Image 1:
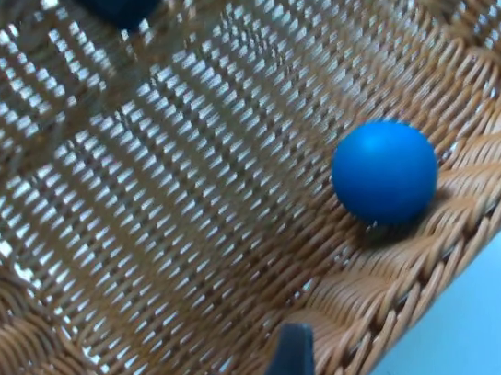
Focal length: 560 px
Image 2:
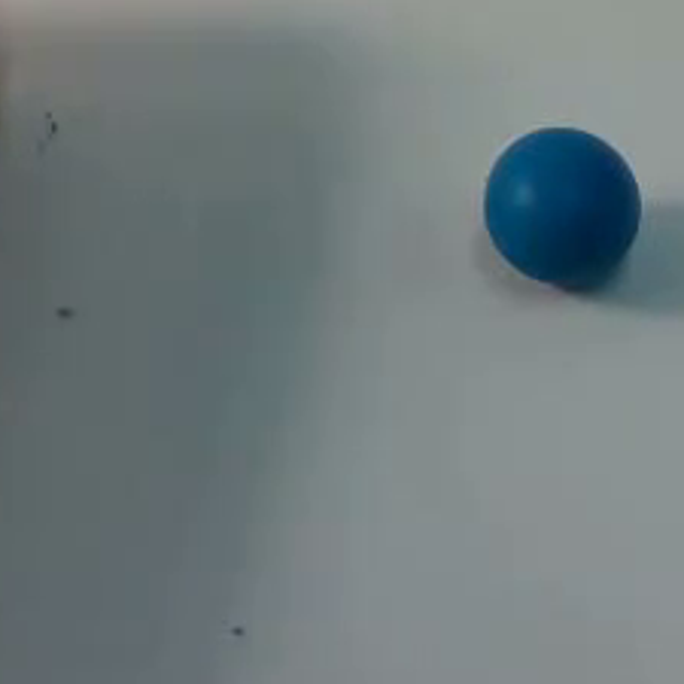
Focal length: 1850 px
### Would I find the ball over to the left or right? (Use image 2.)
right

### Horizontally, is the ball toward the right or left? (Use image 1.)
right

